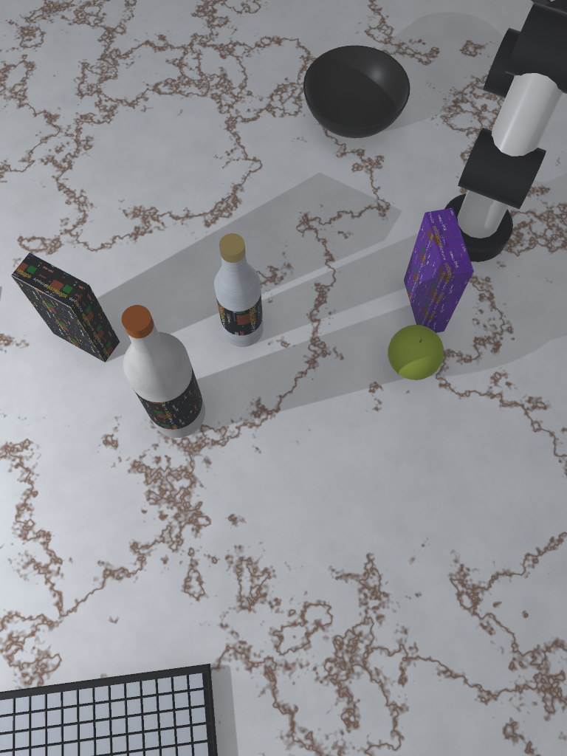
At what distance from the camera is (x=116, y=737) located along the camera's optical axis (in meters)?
0.832

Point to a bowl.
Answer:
(356,91)

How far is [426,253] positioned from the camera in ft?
3.057

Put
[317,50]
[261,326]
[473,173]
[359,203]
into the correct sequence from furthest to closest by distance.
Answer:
[317,50]
[359,203]
[261,326]
[473,173]

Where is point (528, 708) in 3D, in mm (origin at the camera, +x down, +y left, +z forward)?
(402, -298, 857)

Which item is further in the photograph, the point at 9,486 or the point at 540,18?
the point at 9,486

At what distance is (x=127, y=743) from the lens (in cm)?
83.3

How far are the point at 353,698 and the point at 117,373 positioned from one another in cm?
53.8

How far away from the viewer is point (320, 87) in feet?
3.857

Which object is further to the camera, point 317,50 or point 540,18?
point 317,50

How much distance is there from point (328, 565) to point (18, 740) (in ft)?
1.387

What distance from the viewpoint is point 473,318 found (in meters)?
1.048

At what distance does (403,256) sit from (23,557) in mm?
693

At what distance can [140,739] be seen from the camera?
832 mm

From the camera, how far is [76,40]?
49.15 inches

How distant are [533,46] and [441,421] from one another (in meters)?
0.485

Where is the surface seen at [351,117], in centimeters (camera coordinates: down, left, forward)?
(-43.7, -11.3, 118.0)

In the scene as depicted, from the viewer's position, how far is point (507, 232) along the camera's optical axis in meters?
1.061
